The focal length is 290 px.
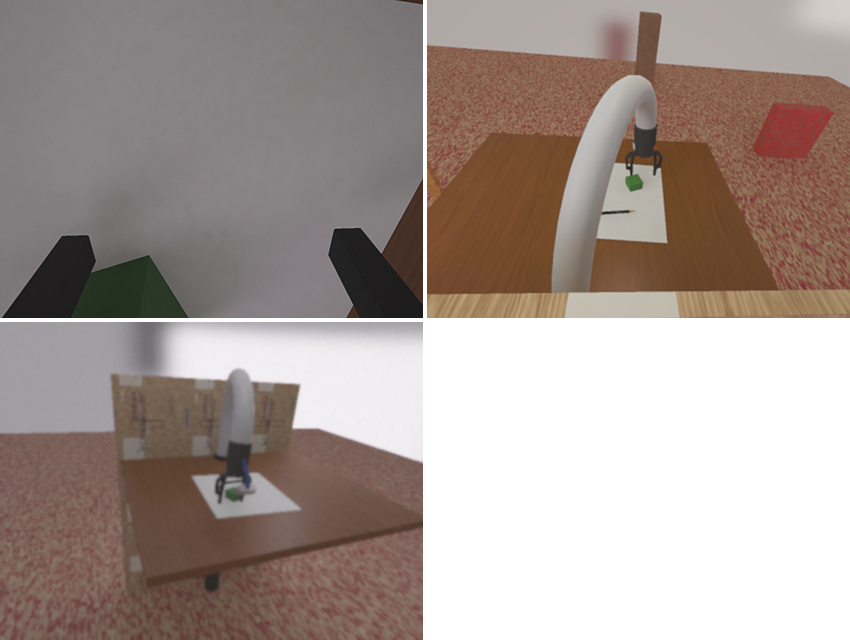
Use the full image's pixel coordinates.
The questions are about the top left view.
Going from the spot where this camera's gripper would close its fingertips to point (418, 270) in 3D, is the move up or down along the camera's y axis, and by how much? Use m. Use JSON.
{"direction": "down", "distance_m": 0.020}

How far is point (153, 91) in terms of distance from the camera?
0.076 meters

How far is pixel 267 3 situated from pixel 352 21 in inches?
0.86

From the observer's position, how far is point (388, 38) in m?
0.074

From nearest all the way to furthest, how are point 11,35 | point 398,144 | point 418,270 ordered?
point 11,35, point 398,144, point 418,270

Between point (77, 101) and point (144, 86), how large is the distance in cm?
1.8

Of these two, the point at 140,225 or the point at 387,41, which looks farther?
the point at 140,225

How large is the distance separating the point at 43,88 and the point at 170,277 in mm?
78

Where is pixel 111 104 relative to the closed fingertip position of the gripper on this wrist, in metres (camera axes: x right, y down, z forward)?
(-0.027, -0.041, -0.012)

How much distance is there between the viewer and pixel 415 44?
75 mm

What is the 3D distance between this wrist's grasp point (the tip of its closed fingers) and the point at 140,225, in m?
0.026

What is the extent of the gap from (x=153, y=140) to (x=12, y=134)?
38 mm

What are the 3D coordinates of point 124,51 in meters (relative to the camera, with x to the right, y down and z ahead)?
(-0.021, -0.026, 0.071)

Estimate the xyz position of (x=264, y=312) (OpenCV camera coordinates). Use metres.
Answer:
(0.023, 0.066, 0.125)

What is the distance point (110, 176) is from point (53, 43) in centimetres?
3.8

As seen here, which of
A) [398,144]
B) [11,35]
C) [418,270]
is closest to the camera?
[11,35]

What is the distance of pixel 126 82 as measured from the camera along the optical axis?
7.4 cm

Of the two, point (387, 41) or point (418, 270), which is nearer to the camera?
point (387, 41)

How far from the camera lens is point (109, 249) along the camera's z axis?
0.101 meters

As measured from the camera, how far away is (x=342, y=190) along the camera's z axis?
96 millimetres

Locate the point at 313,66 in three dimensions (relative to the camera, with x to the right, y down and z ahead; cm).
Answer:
(2.7, -2.4, 7.6)

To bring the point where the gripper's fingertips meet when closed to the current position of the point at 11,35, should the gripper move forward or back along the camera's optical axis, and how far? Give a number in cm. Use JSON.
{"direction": "back", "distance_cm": 2.2}

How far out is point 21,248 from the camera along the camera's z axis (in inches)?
3.86

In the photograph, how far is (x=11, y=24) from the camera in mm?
66

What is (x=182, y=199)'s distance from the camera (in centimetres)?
9.3

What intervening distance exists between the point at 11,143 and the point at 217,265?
7.9 centimetres

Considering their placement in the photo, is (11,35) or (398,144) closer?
(11,35)
